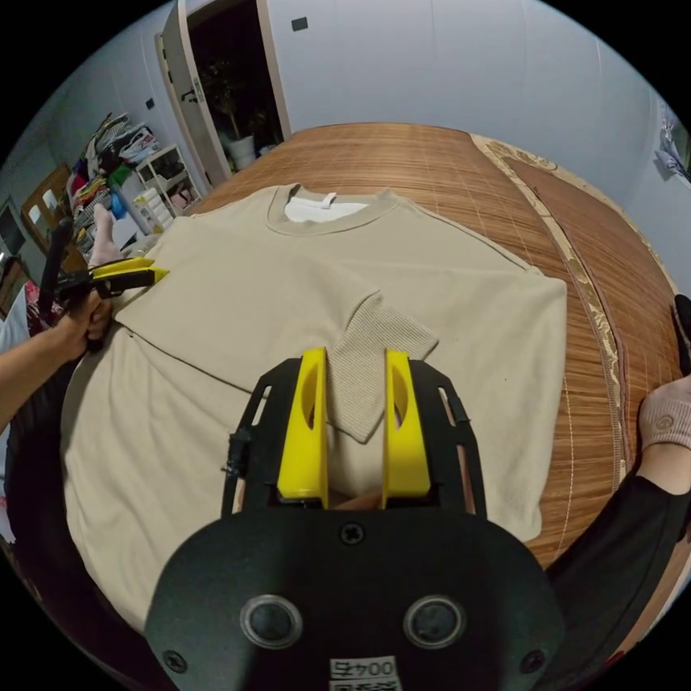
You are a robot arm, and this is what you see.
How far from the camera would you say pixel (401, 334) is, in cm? 16.9 cm
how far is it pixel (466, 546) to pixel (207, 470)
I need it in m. 0.200 m
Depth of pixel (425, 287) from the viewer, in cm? 20.7 cm
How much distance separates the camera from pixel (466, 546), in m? 0.035 m
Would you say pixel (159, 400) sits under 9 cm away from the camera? No
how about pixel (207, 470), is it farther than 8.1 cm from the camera Yes
